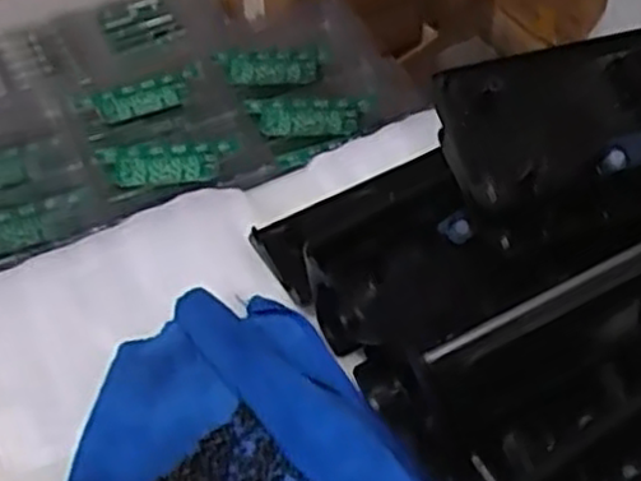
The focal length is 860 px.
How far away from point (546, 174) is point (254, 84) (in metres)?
0.65

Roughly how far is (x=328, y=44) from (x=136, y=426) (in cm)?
65.3

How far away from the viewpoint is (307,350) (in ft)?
1.37

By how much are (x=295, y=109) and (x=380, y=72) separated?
0.10 meters

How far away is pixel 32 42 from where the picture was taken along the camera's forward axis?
1622 millimetres

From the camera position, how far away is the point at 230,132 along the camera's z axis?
0.92 metres

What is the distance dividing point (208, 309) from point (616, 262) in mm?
216

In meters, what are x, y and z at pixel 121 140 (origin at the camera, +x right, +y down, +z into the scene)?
(-0.205, -0.103, 0.921)

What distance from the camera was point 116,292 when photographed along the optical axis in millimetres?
468

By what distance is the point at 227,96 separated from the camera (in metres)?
0.93

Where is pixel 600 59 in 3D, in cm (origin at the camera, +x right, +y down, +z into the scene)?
(12.4, -8.0, 37.2)

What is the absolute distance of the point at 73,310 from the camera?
1.527ft

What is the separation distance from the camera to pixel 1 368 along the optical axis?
0.45 meters

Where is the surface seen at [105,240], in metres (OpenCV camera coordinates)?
(-0.120, 0.000, 0.497)

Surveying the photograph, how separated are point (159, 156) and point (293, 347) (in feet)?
1.55

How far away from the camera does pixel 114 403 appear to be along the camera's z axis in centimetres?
40.1

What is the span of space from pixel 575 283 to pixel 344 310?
0.443ft

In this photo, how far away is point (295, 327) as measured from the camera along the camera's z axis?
0.43 metres
